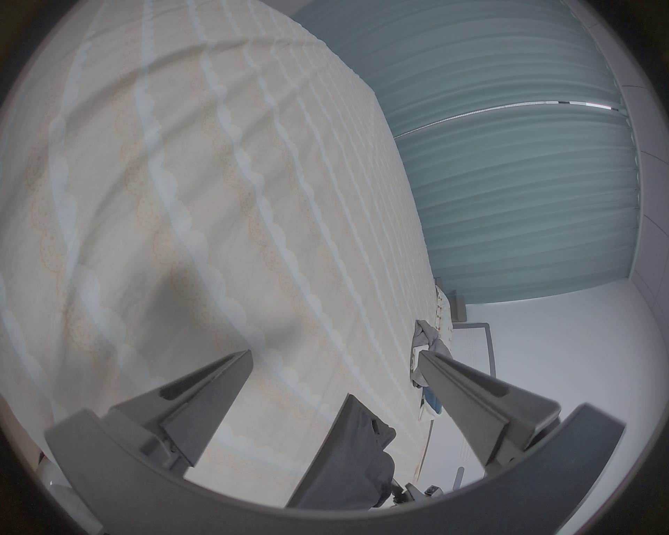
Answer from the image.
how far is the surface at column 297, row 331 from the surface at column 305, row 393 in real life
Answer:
7.1 centimeters.
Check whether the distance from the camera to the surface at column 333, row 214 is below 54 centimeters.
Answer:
Yep.
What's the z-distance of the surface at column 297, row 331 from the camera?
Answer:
17.5 centimeters.
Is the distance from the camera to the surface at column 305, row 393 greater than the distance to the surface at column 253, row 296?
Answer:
Yep.
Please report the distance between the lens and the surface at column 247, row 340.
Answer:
13.1 centimeters.
